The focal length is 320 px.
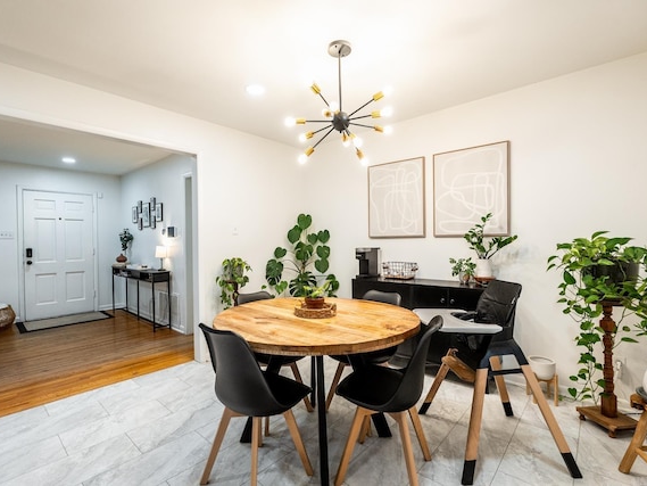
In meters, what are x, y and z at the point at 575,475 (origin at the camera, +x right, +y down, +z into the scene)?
(1.30, 1.20, 1.72)

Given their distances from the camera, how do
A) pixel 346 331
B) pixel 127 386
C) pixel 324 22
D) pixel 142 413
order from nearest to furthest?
pixel 346 331 → pixel 324 22 → pixel 142 413 → pixel 127 386

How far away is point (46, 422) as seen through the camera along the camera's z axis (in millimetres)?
2209

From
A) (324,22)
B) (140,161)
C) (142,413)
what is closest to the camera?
(324,22)

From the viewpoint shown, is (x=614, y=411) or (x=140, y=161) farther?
(x=140, y=161)

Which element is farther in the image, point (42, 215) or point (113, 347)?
point (42, 215)

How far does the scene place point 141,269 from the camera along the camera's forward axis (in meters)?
5.00

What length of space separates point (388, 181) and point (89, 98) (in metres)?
2.99

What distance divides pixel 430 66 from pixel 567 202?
1.57 m

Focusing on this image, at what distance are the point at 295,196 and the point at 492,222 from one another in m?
2.53

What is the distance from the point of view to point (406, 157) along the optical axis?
3619 millimetres

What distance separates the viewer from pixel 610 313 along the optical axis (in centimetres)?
213

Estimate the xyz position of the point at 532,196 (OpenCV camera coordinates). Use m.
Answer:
(1.81, -0.41, 2.87)

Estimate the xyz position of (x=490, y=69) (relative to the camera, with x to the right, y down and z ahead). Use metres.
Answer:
(1.30, -1.36, 2.58)

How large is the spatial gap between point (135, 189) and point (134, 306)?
6.85ft

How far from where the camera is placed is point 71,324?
4.85 m

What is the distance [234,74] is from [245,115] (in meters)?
0.85

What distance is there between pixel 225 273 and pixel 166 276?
58.9 inches

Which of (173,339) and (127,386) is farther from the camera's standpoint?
(173,339)

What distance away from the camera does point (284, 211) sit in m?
4.42

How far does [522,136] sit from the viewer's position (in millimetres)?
2910

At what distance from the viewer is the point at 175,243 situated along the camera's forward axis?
4.63 m

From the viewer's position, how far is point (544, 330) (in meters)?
2.82
